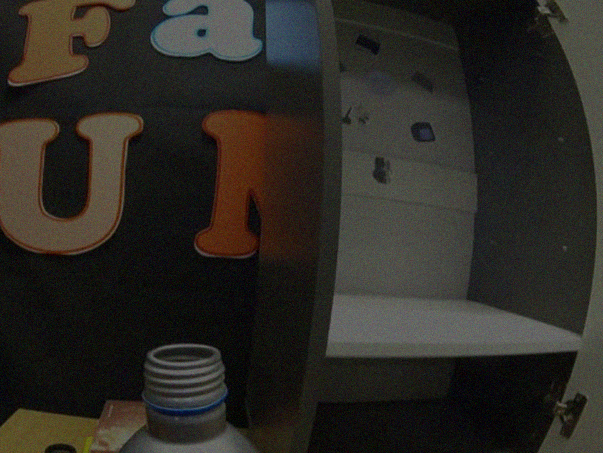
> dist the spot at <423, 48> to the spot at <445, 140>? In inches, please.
7.9 inches
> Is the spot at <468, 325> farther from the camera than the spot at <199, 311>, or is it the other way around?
The spot at <199, 311>
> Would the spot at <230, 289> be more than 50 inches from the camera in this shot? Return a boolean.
False
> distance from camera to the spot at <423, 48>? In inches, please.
25.8 inches
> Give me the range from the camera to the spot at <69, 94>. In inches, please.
27.3 inches
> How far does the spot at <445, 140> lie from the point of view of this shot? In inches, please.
25.6 inches
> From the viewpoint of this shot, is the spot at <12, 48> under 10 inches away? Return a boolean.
False
